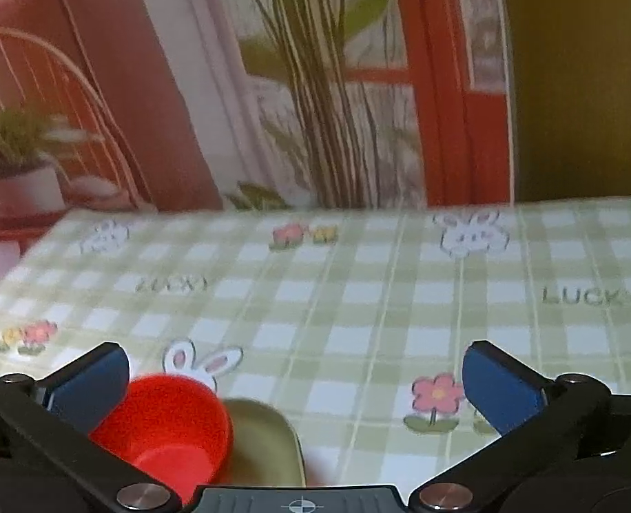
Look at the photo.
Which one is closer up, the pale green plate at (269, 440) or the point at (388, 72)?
the pale green plate at (269, 440)

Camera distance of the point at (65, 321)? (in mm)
521 millimeters

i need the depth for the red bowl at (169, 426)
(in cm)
33.5 centimeters

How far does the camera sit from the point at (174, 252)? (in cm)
60.8 centimeters

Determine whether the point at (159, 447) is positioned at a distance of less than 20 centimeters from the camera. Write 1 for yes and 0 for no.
0

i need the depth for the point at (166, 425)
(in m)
0.334 meters

